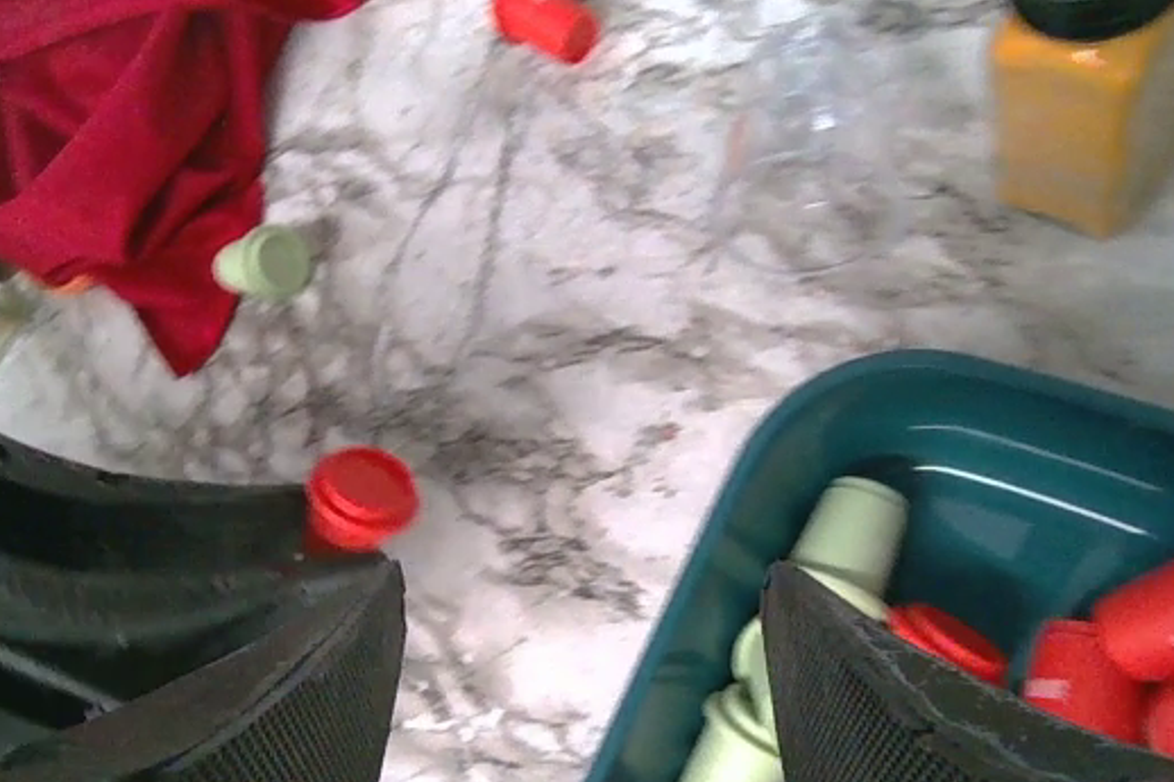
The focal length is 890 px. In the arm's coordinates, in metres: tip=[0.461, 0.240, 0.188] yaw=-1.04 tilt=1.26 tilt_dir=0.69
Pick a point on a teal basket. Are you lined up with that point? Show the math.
Teal basket: at (1052, 490)
Going straight down, the gripper lands at: (803, 697)
Error right in the image ≈ 0.083 m
Error up in the image ≈ 0.054 m
Image right, in the arm's axes = (cos(yaw), sin(yaw)) = (cos(-1.04), sin(-1.04)) = (0.506, -0.862)
Image up, in the arm's axes = (-sin(yaw), cos(yaw)) = (0.862, 0.506)
Move = error right × image right + error up × image up = 0.083 × (0.506, -0.862) + 0.054 × (0.862, 0.506) = (0.089, -0.044) m
Goal = tip + move = (0.461, 0.240) + (0.089, -0.044) = (0.550, 0.196) m
Distance to move = √(0.089² + (-0.044)²) = 0.099 m
Lined up (within 0.02 m)? 0.099 ≥ 0.02, so no
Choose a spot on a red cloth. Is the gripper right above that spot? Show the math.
Red cloth: at (105, 164)
Going straight down, the gripper lands at: (803, 697)
Error right in the image ≈ -0.301 m
Error up in the image ≈ 0.259 m
Image right, in the arm's axes = (cos(yaw), sin(yaw)) = (cos(-1.04), sin(-1.04)) = (0.506, -0.862)
Image up, in the arm's axes = (-sin(yaw), cos(yaw)) = (0.862, 0.506)
Move = error right × image right + error up × image up = -0.301 × (0.506, -0.862) + 0.259 × (0.862, 0.506) = (0.071, 0.391) m
Goal = tip + move = (0.461, 0.240) + (0.071, 0.391) = (0.532, 0.631) m
Distance to move = √(0.071² + 0.391²) = 0.397 m
Lined up (within 0.02 m)? 0.397 ≥ 0.02, so no
